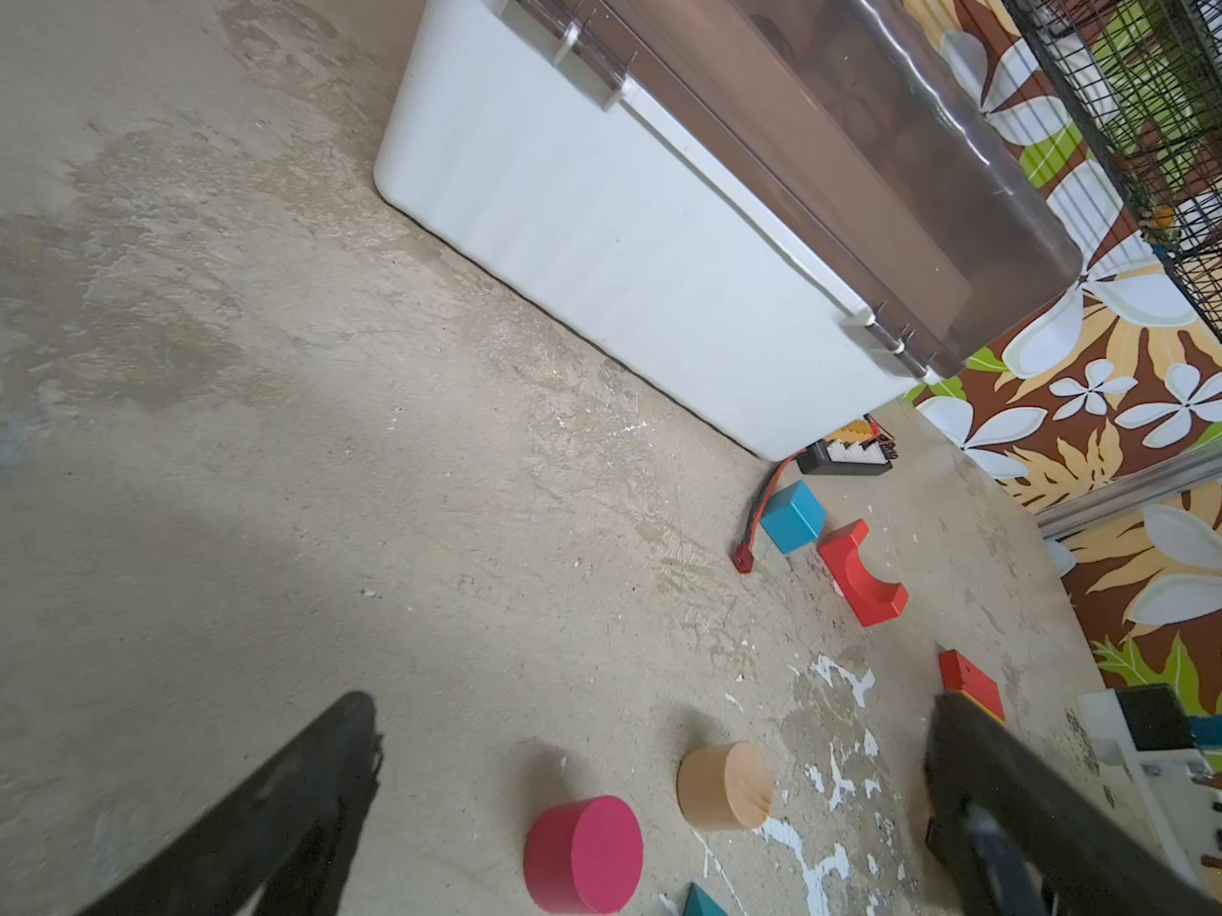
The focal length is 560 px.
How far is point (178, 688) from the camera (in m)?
0.158
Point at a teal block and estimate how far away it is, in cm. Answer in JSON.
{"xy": [792, 518], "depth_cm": 36.7}
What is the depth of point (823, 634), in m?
0.366
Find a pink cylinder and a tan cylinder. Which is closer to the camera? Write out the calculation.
Pink cylinder: at (586, 844), depth ≈ 18.1 cm
Tan cylinder: at (725, 779), depth ≈ 22.8 cm
Comparison: 18.1 < 22.8
Answer: pink cylinder
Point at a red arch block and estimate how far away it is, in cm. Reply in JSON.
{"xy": [875, 598], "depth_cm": 39.8}
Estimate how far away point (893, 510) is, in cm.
53.3
